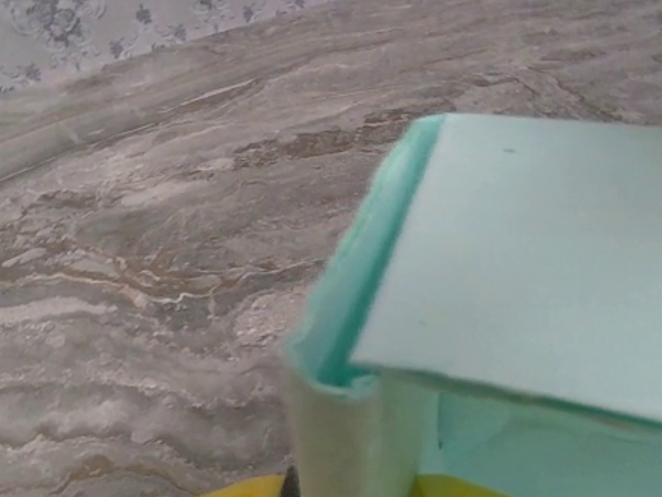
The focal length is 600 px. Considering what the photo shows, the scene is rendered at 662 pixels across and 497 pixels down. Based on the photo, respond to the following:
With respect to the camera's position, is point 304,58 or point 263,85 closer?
point 263,85

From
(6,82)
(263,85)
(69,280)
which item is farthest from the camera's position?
(6,82)

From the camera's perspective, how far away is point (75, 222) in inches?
10.04

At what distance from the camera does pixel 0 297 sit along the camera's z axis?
0.217m

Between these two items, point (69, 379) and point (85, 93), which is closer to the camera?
point (69, 379)

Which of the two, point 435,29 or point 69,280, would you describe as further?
point 435,29

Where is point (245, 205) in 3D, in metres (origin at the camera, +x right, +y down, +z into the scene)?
(-0.036, -0.018, 0.254)

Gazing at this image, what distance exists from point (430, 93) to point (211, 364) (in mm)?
216

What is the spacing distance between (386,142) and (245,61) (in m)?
0.156

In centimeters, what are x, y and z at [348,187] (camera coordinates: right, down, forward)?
(0.8, -2.6, 25.9)

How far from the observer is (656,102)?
0.997 feet

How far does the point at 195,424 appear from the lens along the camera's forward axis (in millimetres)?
162

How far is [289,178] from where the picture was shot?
270mm

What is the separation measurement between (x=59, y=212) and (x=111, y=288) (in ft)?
0.225

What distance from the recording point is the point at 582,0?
459 mm

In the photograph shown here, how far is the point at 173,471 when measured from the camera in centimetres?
15.1

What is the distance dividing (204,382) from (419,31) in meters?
0.333

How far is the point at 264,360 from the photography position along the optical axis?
180 millimetres

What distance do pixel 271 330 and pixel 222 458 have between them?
0.048 metres

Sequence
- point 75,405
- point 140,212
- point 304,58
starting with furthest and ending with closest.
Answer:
point 304,58
point 140,212
point 75,405

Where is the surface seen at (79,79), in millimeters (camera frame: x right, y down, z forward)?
(-166, -111, 402)

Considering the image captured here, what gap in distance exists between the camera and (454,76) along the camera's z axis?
353 millimetres

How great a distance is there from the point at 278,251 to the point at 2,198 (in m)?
0.145
